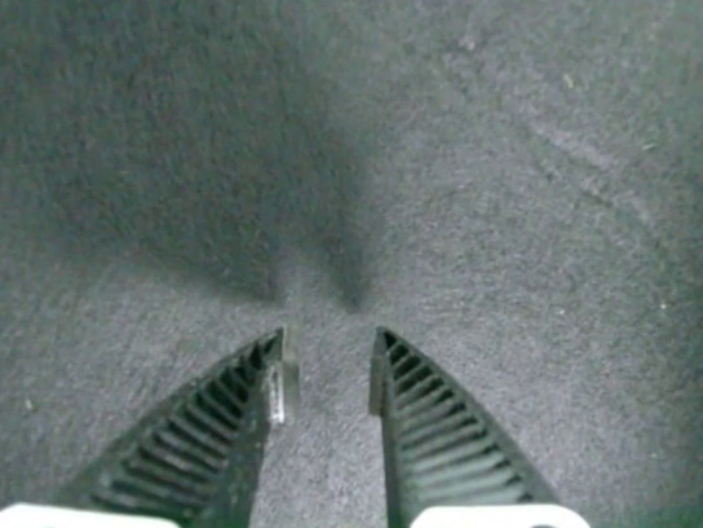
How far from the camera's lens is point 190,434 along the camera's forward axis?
9.3 cm

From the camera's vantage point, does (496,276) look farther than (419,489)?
Yes

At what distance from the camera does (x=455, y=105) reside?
0.129 meters

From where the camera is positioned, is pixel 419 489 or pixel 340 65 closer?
pixel 419 489

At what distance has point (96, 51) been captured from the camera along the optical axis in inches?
4.71

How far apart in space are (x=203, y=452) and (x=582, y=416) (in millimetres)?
94

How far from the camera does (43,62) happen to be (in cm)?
11.9

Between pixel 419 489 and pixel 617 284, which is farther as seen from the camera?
pixel 617 284

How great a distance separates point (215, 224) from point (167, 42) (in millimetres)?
39

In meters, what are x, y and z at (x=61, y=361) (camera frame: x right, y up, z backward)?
(-0.064, -0.021, -0.127)

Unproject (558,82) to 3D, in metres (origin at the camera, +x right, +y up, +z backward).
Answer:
(0.045, 0.040, -0.131)

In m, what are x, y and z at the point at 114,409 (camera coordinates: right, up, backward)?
(-0.053, -0.033, -0.130)

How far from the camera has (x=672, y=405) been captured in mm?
145

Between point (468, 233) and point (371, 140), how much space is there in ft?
0.099

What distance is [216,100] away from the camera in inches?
4.87

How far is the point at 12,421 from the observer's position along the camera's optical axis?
12.8cm

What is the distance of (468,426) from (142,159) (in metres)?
0.084

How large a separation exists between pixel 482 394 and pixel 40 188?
4.27 inches

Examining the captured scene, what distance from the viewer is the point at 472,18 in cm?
12.7

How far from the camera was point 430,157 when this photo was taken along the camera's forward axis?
0.130 m

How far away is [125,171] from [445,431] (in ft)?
0.273
